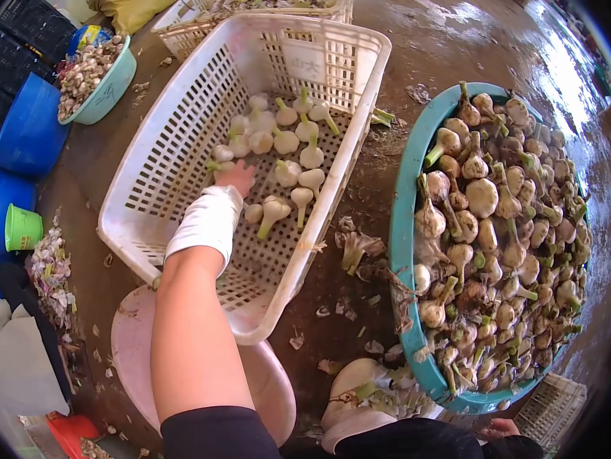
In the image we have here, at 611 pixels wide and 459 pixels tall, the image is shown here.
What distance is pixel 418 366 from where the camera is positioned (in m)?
0.30

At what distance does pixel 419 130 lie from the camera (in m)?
0.34

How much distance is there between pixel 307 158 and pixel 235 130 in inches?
7.56

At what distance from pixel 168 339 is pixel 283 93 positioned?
2.095ft

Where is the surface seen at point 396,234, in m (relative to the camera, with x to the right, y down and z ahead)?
(0.132, 0.008, 0.325)

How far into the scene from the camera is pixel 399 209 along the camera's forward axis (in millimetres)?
328

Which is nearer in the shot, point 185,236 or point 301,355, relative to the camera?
point 185,236

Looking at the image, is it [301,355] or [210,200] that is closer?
[210,200]

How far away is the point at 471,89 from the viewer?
34.3 cm

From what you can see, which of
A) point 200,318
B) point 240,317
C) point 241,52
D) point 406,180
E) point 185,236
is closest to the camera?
point 200,318

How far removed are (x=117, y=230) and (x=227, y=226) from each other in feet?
0.77

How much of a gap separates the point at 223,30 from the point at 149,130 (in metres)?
0.27

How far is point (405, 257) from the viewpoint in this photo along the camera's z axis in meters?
0.32

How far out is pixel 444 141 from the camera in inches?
13.66

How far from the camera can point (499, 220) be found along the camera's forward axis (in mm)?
333

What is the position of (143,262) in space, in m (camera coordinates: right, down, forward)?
(-0.242, 0.052, 0.289)

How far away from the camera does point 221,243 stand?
25.4 cm

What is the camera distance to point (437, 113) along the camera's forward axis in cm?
34.5

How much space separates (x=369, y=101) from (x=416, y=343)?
355mm

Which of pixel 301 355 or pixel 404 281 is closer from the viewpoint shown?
pixel 404 281

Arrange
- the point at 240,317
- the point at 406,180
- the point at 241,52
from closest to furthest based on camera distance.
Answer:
the point at 240,317 → the point at 406,180 → the point at 241,52

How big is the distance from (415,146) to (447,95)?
17.2cm

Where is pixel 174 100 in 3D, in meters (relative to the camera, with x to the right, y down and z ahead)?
(-0.239, -0.239, 0.336)
